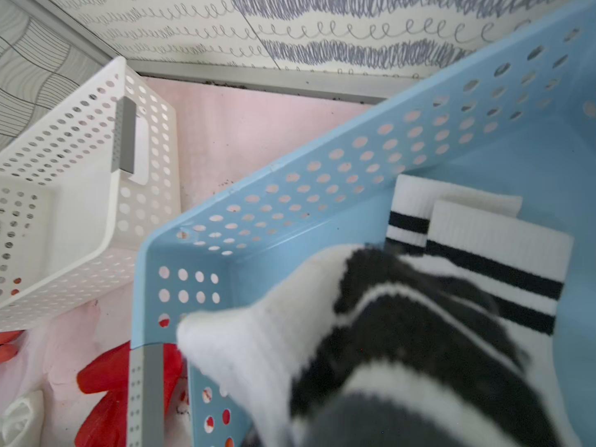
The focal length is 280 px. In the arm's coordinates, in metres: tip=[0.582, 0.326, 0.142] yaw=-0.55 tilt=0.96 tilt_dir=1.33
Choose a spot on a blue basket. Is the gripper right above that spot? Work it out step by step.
Blue basket: pixel (569, 108)
Going straight down, the gripper lands at: (367, 343)
Offset right in the image ≈ 0.138 m
Offset up in the image ≈ 0.120 m
Image right, in the arm's axes = (cos(yaw), sin(yaw)) = (cos(-0.55), sin(-0.55)) = (0.853, -0.523)
Image up, in the arm's axes = (-sin(yaw), cos(yaw)) = (0.523, 0.853)
Move = offset right × image right + offset up × image up = 0.138 × (0.853, -0.523) + 0.120 × (0.523, 0.853) = (0.180, 0.030) m
Goal = tip + move = (0.582, 0.326) + (0.180, 0.030) = (0.762, 0.356) m
Distance to move = √(0.180² + 0.030²) = 0.182 m
Lined up (within 0.02 m)? 0.182 ≥ 0.02, so no
